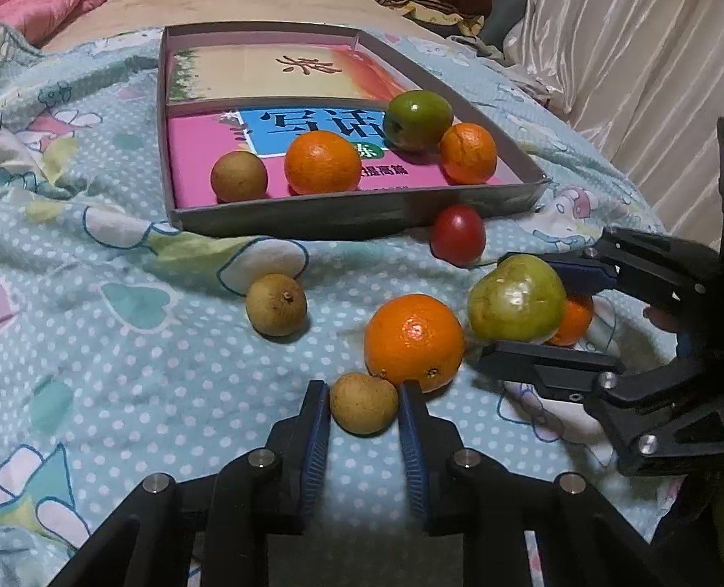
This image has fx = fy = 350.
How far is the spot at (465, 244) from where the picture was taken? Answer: 6.4 inches
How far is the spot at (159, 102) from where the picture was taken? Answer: 5.7 inches
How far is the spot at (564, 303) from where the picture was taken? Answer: 5.2 inches
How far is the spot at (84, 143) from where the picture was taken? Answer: 5.7 inches
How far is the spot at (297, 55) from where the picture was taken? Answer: 10.8 inches
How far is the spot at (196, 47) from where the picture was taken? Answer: 9.8 inches
